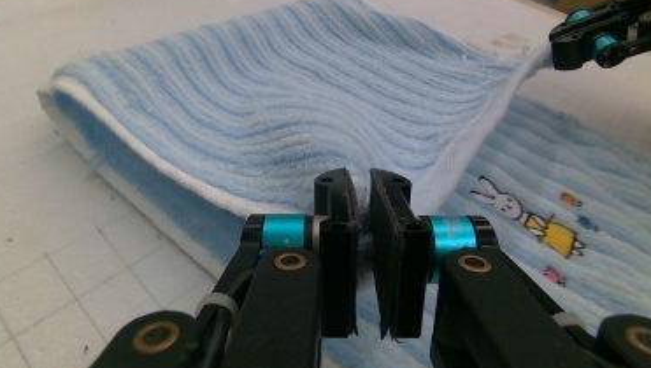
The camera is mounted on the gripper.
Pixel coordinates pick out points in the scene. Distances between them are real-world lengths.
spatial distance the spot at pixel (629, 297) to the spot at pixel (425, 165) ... 0.112 metres
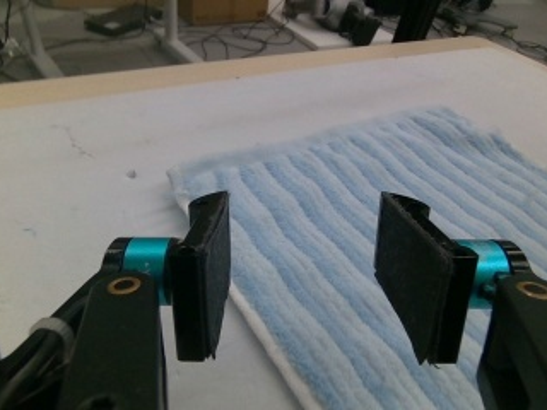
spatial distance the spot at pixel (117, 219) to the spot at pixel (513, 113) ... 0.366 metres
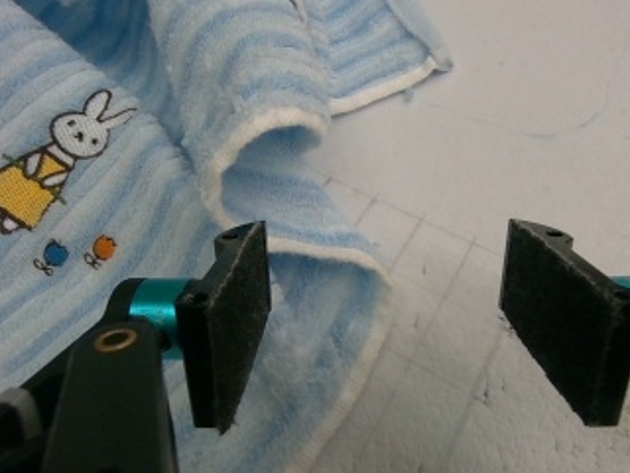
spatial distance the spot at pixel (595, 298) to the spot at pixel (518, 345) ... 0.065 metres
